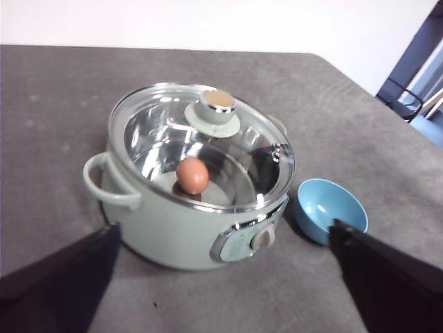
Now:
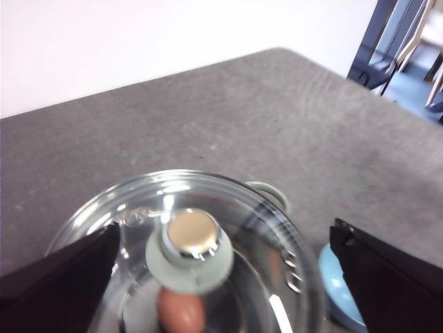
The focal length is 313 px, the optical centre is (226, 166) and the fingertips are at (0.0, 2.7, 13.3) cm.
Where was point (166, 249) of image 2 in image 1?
[200, 106]
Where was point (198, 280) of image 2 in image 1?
[214, 130]
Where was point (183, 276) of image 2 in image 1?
[206, 126]
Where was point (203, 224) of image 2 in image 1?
[226, 99]
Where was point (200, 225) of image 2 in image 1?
[224, 98]
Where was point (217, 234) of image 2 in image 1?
[233, 106]
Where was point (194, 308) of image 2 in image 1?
[203, 174]
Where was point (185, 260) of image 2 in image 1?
[211, 110]
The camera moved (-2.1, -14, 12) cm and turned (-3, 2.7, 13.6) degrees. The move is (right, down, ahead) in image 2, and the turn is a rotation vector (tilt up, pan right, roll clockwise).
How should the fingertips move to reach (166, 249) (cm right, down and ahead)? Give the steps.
Match in image 1: (200, 106)
Lens distortion: small
Without the rotation = (200, 106) rotated by (3, -2.7, -13.6) degrees = (169, 98)
Disparity in y = 98 − 249 = -151 px
Pixels from centre = 98 − 166 = -68 px
Depth = (focal length × move down − pixels from centre × move ahead) / disparity = (313 × (-14) − (-68) × 12) / (-151) = (-4382 − (-816)) / (-151) = -3566 / (-151) = 23.6 cm
Right of the camera = (x − centre x) × depth / focal length = (166 − 226) × 23.6 / 313 = -4.5 cm
Down from the camera = (y − centre y) × depth / focal length = (249 − 166) × 23.6 / 313 = 6.3 cm
From the fingertips = (right, down, depth) − fingertips = (-4.5, 6.3, 23.6) − (0.0, 2.7, 13.3) = (-4.5, 3.6, 10.3) cm
Would the fingertips close on that exact spot? no
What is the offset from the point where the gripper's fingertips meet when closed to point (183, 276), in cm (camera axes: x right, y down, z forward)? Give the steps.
Match in image 1: (206, 126)
Lens distortion: small
Without the rotation = (206, 126) rotated by (3, -2.7, -13.6) degrees = (180, 117)
Disparity in y = 117 − 276 = -159 px
Pixels from centre = 117 − 166 = -49 px
Depth = (focal length × move down − pixels from centre × move ahead) / disparity = (313 × (-14) − (-49) × 12) / (-159) = (-4382 − (-588)) / (-159) = -3794 / (-159) = 23.9 cm
Right of the camera = (x − centre x) × depth / focal length = (183 − 226) × 23.9 / 313 = -3.3 cm
Down from the camera = (y − centre y) × depth / focal length = (276 − 166) × 23.9 / 313 = 8.4 cm
From the fingertips = (right, down, depth) − fingertips = (-3.3, 8.4, 23.9) − (0.0, 2.7, 13.3) = (-3.3, 5.7, 10.6) cm
Would the fingertips close on that exact spot? no
